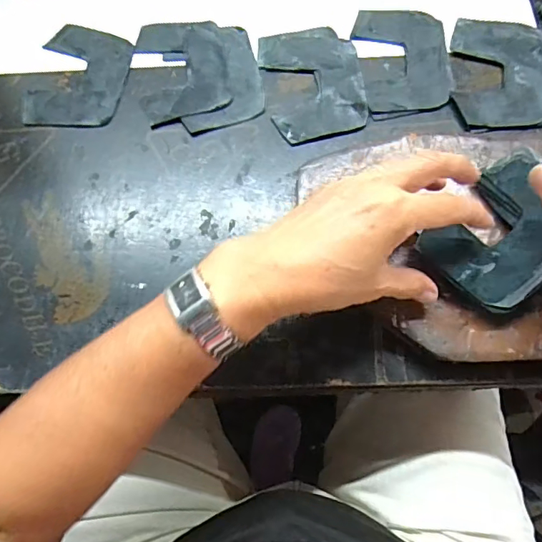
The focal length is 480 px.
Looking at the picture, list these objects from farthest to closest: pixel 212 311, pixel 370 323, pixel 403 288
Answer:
pixel 370 323 → pixel 403 288 → pixel 212 311

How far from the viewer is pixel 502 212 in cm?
33.7

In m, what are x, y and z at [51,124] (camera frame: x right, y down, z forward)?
(-0.179, -0.120, 0.388)

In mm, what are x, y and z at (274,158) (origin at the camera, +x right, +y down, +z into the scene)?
(3, -91, 385)

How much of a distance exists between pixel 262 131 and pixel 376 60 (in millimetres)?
120

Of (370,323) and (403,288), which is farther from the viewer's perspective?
(370,323)

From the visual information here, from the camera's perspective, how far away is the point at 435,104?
39.8 centimetres

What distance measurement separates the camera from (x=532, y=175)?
0.970 feet

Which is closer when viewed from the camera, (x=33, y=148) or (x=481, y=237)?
(x=481, y=237)

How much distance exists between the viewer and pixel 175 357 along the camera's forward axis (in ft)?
0.82

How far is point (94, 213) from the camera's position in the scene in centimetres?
36.3

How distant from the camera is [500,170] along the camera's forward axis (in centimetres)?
34.0

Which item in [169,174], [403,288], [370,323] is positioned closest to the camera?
[403,288]

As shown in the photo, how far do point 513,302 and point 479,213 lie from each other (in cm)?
6.7

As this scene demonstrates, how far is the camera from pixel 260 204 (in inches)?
14.63

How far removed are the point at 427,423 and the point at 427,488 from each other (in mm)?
50

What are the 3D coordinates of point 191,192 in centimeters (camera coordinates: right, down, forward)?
(-6.2, -6.1, 37.3)

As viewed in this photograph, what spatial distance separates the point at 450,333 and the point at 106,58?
35.3cm

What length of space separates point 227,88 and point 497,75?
230 millimetres

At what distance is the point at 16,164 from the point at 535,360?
16.12 inches

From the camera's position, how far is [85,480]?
10.12 inches

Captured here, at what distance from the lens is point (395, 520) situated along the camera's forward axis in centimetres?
38.7

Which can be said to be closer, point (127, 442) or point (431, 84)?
point (127, 442)
